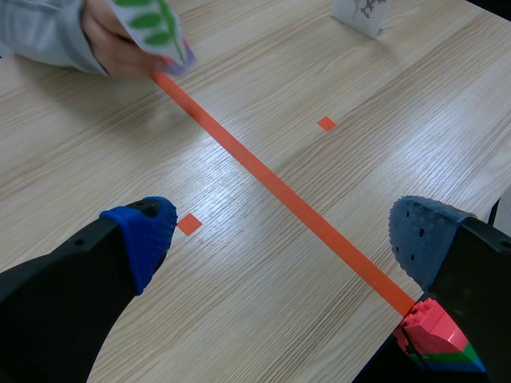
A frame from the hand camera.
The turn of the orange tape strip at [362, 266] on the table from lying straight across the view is 48°.
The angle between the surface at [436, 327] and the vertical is 48°.
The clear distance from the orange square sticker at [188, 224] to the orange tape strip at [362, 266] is 8cm.
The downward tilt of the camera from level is 60°.
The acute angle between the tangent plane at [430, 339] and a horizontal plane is 85°.
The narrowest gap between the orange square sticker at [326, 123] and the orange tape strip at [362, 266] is 10cm.
